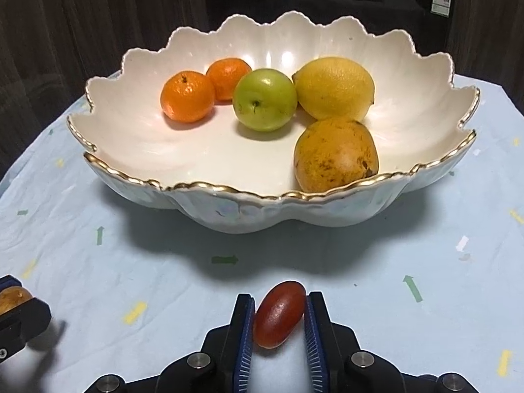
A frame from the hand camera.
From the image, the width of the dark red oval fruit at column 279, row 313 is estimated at 17 millimeters.
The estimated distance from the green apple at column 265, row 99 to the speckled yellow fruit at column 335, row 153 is 82 millimeters.
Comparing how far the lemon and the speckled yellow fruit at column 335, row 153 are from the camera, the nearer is the speckled yellow fruit.
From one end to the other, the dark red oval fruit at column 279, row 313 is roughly 32 millimeters.
